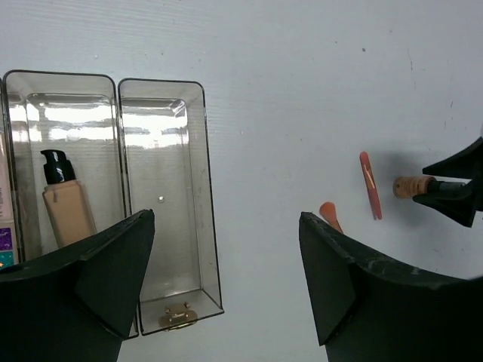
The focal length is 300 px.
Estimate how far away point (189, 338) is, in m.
0.341
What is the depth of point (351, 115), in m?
0.442
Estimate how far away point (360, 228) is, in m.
0.451
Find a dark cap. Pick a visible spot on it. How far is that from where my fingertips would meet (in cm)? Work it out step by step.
Where the fingertips would meet: at (225, 217), depth ≈ 14.9 cm
Dark cap: at (57, 169), depth ≈ 26.2 cm
Forward = object depth − fingertip depth = 26.2 − 14.9 = 11.3 cm
Right of the fingertips ≈ -15.4 cm
Down from the fingertips ≈ -3.0 cm
Total distance = √(forward² + right² + down²) = √(11.3² + (-15.4)² + (-3.0)²) = 19.3 cm
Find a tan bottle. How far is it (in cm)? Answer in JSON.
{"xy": [64, 195], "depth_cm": 26.0}
